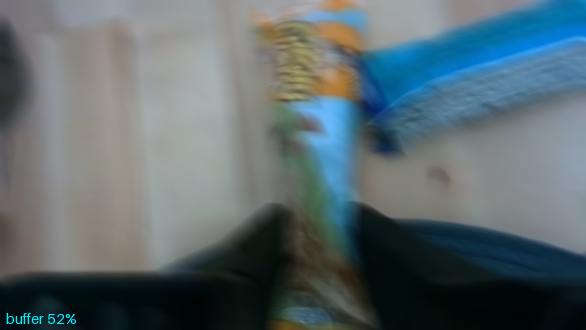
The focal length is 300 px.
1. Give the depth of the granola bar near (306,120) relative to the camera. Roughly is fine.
99 millimetres
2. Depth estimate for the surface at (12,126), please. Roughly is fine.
134 millimetres
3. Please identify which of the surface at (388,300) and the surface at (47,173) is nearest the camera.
The surface at (388,300)
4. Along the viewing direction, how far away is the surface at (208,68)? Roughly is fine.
127 millimetres
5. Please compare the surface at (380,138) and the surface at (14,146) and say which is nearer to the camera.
The surface at (380,138)
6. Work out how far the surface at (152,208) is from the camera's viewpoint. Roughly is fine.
124 millimetres
